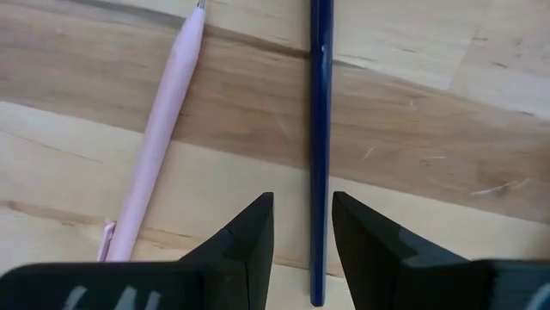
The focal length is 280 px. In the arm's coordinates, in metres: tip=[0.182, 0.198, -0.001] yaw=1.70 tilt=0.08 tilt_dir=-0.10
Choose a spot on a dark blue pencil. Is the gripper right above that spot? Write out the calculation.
Dark blue pencil: at (318, 146)
Spot straight below the gripper: (305, 186)
Gap right in the image ~ 0.005 m
Gap up in the image ~ 0.020 m
Image right, in the arm's axes = (cos(yaw), sin(yaw)) = (cos(1.70), sin(1.70)) = (-0.129, 0.992)
Image up, in the arm's axes = (-sin(yaw), cos(yaw)) = (-0.992, -0.129)
Move = gap right * image right + gap up * image up = 0.005 * (-0.129, 0.992) + 0.020 * (-0.992, -0.129) = (-0.020, 0.002) m
Goal = tip + move = (0.182, 0.198) + (-0.020, 0.002) = (0.162, 0.200) m
Distance to move = sqrt((-0.020)**2 + 0.002**2) = 0.02010 m
Lined up (within 0.02 m)? 0.02010 >= 0.02, so no
